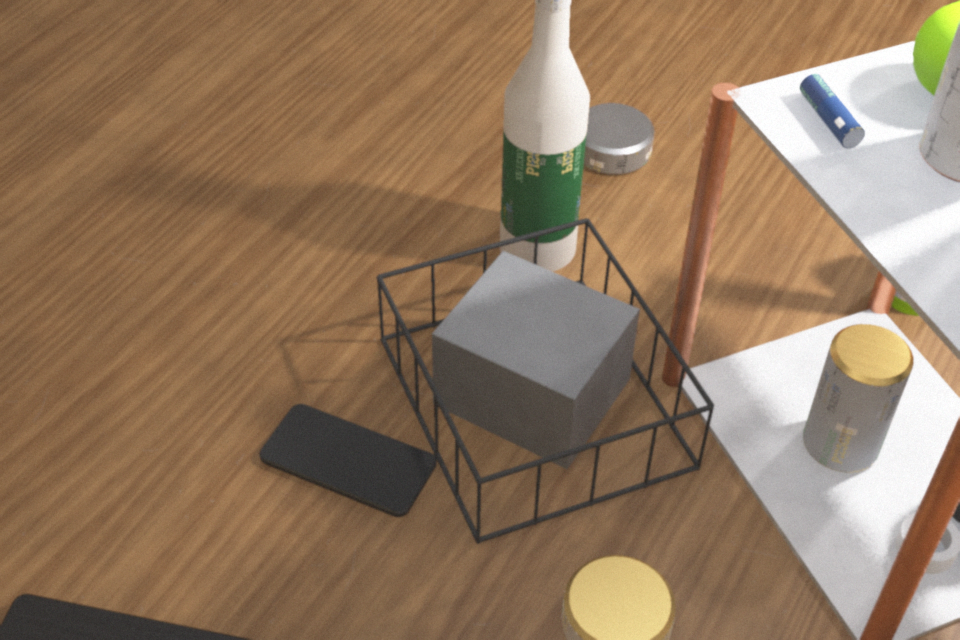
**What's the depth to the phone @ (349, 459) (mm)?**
1112 mm

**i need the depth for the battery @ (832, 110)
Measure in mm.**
913 mm

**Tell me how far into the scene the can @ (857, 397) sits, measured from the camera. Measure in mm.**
1038 mm

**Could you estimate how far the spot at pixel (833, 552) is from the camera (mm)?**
1057 mm

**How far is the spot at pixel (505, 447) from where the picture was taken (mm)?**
1133 mm

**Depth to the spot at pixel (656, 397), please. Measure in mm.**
1166 mm

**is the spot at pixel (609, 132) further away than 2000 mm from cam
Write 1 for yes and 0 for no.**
0

